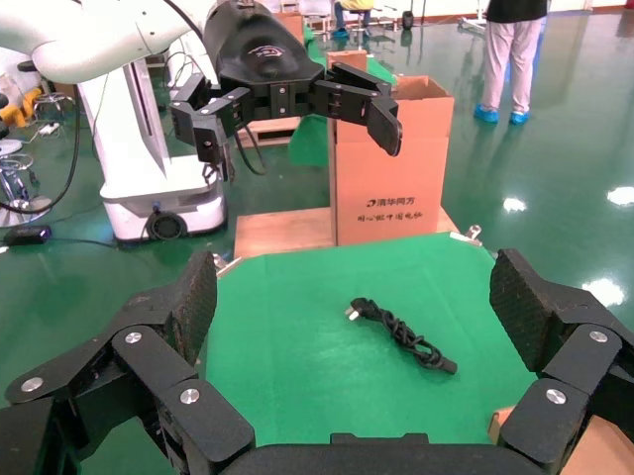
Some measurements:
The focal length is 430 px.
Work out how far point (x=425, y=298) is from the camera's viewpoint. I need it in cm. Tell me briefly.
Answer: Along the camera's viewing axis, point (x=425, y=298) is 82.7 cm out.
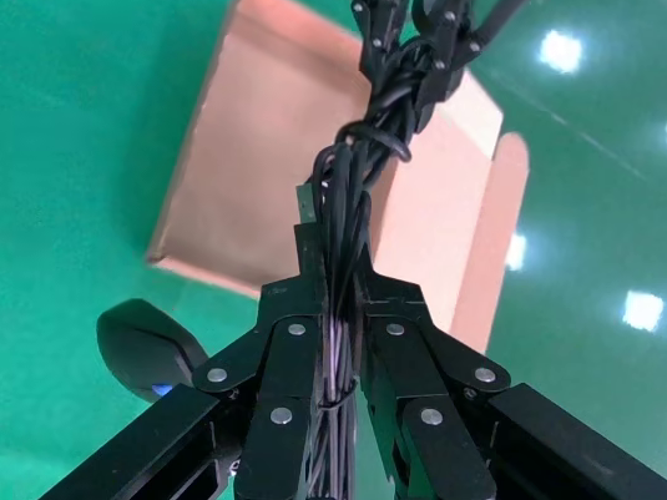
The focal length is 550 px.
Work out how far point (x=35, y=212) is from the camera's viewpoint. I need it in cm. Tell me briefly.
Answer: Along the camera's viewing axis, point (x=35, y=212) is 38.0 cm out.
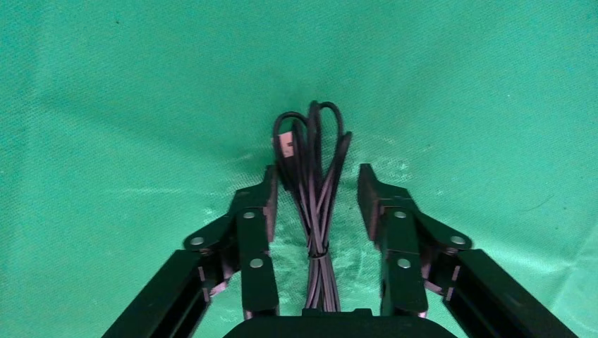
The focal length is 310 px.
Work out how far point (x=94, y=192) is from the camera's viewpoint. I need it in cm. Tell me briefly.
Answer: Along the camera's viewing axis, point (x=94, y=192) is 15.2 cm out.
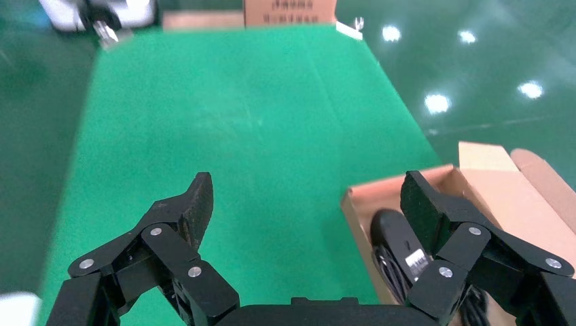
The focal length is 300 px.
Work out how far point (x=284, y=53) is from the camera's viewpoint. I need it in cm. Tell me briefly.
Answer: Along the camera's viewing axis, point (x=284, y=53) is 65.1 cm out.
